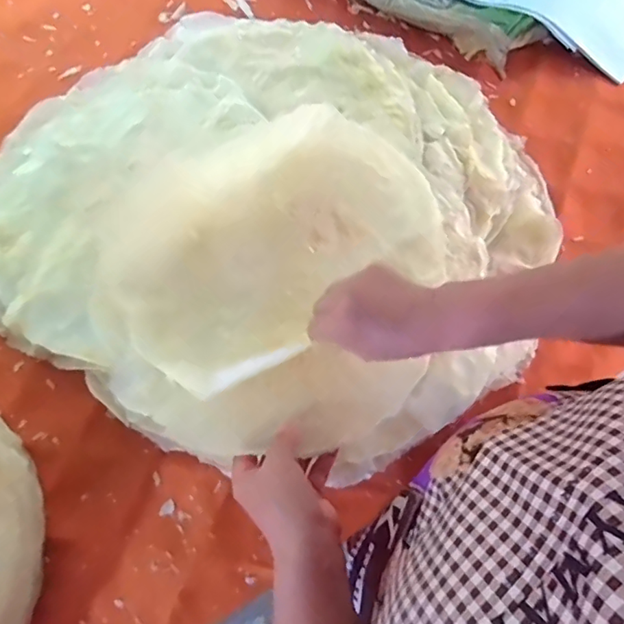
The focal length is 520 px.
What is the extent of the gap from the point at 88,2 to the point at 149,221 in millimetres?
461

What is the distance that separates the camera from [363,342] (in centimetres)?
43.5

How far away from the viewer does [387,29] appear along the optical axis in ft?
2.636

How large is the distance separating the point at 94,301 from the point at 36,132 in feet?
0.933

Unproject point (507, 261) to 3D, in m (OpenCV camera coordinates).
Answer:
(0.235, -0.061, 0.621)

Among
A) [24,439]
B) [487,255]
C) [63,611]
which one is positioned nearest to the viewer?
[63,611]

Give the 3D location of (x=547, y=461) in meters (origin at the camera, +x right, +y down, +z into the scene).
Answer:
(0.119, 0.076, 0.260)

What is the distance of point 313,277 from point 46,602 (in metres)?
0.411

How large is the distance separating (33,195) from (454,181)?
522 mm

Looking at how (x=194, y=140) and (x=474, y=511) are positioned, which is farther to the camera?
(x=194, y=140)

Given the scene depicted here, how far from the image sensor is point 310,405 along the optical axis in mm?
501

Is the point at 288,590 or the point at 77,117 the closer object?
the point at 288,590

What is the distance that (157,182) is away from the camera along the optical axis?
600 mm

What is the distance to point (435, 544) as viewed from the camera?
281 mm

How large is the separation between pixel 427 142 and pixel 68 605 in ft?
2.113

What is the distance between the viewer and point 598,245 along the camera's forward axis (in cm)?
64.6

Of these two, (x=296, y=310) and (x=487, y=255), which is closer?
(x=296, y=310)

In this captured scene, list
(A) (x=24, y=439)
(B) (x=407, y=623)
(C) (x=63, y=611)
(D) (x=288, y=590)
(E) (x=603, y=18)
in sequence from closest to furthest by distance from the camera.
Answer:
1. (B) (x=407, y=623)
2. (D) (x=288, y=590)
3. (C) (x=63, y=611)
4. (A) (x=24, y=439)
5. (E) (x=603, y=18)

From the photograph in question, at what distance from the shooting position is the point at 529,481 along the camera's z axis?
0.840 ft

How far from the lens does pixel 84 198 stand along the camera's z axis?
24.86 inches

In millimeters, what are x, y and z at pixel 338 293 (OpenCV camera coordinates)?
(22, -16, 438)

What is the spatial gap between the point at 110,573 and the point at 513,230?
1.897 feet

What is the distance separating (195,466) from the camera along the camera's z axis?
541mm
